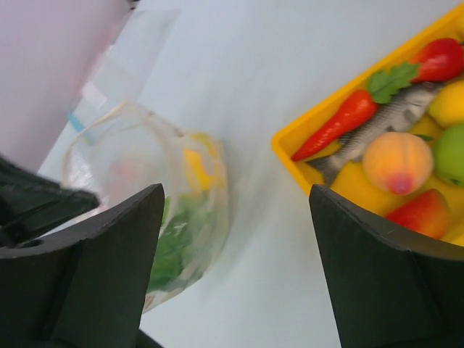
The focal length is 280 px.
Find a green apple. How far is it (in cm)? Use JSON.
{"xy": [451, 152], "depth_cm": 32.7}
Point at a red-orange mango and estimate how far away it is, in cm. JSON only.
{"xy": [424, 210], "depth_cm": 32.3}
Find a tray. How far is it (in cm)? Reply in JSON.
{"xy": [290, 141], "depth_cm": 42.1}
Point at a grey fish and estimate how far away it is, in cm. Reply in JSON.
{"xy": [377, 130], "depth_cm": 38.3}
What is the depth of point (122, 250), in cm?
9.7
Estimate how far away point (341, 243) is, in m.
0.102
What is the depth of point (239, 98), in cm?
54.5
